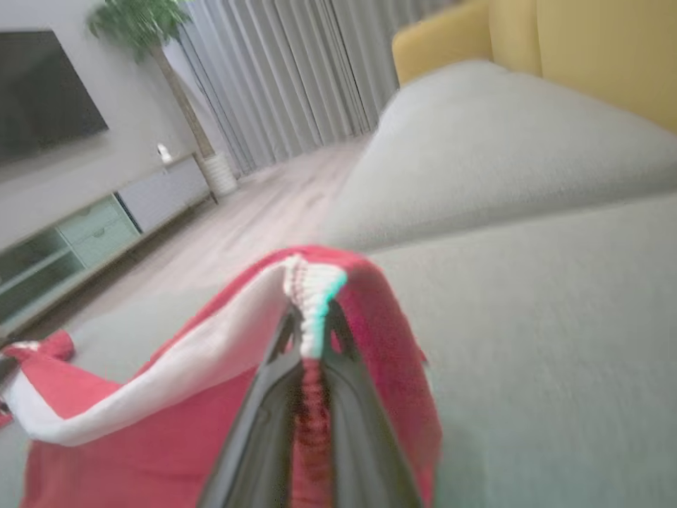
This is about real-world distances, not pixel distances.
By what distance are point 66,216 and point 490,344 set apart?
2329mm

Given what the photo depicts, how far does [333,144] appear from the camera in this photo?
3643 millimetres

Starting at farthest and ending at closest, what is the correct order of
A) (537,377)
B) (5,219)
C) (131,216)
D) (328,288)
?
(131,216), (5,219), (537,377), (328,288)

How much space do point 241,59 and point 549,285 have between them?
398.6cm

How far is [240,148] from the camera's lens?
3.998 m

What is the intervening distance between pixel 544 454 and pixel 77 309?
2397 mm

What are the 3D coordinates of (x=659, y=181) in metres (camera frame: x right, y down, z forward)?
(0.392, -0.088, 0.451)

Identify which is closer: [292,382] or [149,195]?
[292,382]

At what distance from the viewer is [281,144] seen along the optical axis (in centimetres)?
387.1

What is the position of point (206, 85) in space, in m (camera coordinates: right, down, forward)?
(-1.403, -1.790, 3.726)

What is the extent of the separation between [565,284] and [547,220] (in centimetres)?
11.7

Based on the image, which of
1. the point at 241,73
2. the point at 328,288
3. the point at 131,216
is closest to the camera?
the point at 328,288

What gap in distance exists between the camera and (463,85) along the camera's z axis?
133.0 centimetres

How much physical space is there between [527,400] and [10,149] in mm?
2708

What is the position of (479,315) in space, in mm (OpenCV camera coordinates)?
(97, 43, 245)

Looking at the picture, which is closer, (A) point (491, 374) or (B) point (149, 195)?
(A) point (491, 374)

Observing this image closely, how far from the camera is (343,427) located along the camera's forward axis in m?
0.062

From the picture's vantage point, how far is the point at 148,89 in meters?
3.038

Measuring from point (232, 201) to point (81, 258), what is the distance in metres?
1.339

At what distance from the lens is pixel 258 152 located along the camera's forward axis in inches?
156.29

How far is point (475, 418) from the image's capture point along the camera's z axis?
0.592ft

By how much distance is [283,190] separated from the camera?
2.634 m

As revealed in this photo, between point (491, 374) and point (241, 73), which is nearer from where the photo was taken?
point (491, 374)
